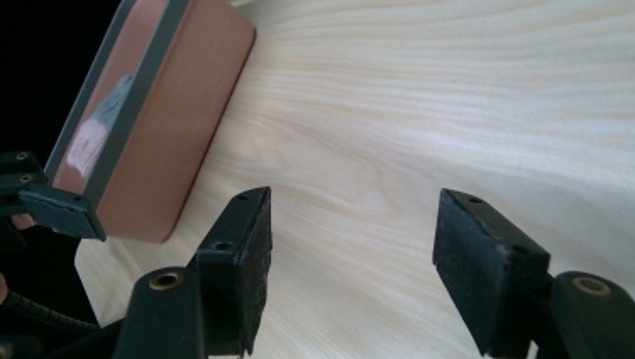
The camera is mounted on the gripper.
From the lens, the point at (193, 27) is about 32.7 cm away.
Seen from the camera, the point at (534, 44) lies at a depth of 17.7 cm.
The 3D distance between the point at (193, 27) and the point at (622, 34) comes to 30.2 cm.
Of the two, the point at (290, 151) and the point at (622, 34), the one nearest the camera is the point at (622, 34).
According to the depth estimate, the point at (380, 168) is 21.6 cm from the camera.
